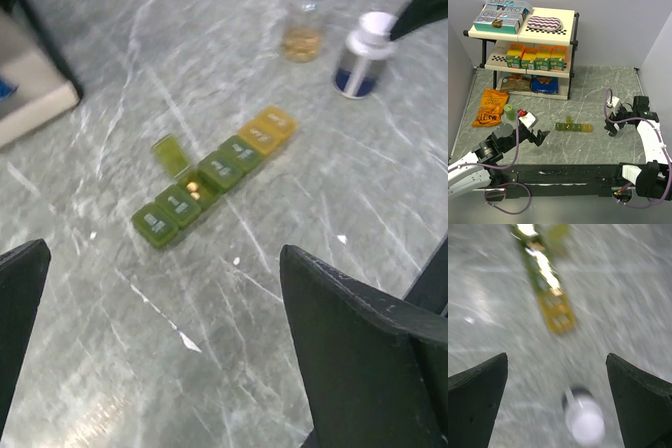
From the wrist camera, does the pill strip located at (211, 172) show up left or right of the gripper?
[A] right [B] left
A
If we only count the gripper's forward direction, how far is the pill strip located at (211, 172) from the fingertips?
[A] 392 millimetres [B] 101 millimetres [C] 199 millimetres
C
